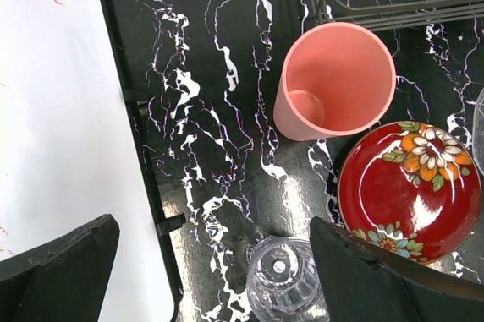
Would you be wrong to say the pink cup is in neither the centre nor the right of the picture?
yes
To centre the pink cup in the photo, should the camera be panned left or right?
right
